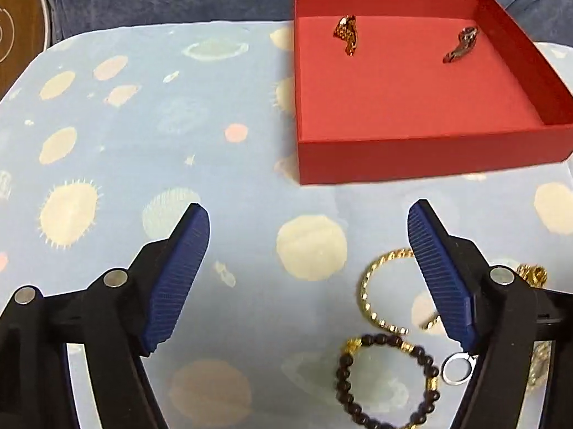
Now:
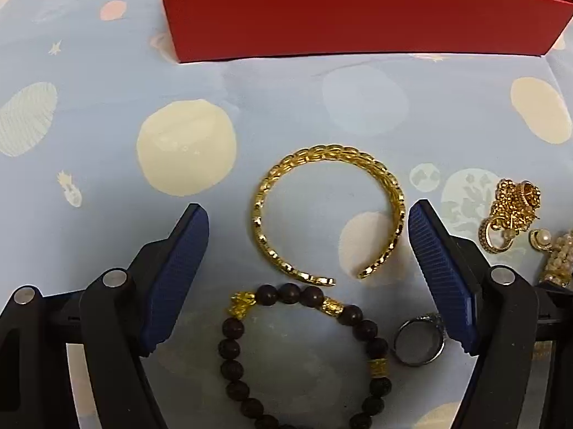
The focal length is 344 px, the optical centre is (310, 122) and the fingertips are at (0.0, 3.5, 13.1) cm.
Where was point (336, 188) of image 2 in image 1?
[411, 275]
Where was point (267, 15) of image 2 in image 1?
[370, 162]
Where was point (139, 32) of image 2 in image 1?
[264, 156]
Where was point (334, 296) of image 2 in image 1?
[408, 340]
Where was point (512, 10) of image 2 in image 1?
[538, 141]
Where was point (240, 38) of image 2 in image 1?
[347, 171]
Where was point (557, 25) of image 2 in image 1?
out of view
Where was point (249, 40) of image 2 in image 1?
[353, 172]
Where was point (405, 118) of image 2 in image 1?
[457, 226]
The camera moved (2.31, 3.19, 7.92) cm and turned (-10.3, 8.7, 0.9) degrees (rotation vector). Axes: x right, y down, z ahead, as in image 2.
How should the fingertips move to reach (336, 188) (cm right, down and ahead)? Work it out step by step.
In image 1: (411, 275)
Lens distortion: too large to triangulate
Depth by eye ~ 13.7 cm
Right of the camera = (x - centre x) * depth / focal length = (336 - 310) * 13.7 / 344 = 1.0 cm
Down from the camera = (y - centre y) * depth / focal length = (188 - 122) * 13.7 / 344 = 2.6 cm
From the fingertips = (right, down, depth) - fingertips = (1.0, 2.6, 13.7) - (0.0, 3.5, 13.1) = (1.0, -0.9, 0.6) cm
Between the fingers? maybe
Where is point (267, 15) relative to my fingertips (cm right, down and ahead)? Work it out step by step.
In image 1: (370, 162)
Lens distortion: small
With the camera's turn undone = (370, 162) rotated by (10.3, -8.7, -0.9) degrees = (317, 99)
Disparity in y = 99 - 15 = 84 px
Pixels from centre = 99 - 122 = -23 px
Depth = (focal length * move down - pixels from centre * move ahead) / disparity = (344 * 3.19 - (-23) * 7.92) / 84 = (1097.36 - (-182.16)) / 84 = 1279.52 / 84 = 15.2 cm
Right of the camera ~ -1.9 cm
Down from the camera ~ -4.9 cm
From the fingertips = (right, down, depth) - fingertips = (-1.9, -4.9, 15.2) - (0.0, 3.5, 13.1) = (-1.9, -8.4, 2.1) cm
Between the fingers? no
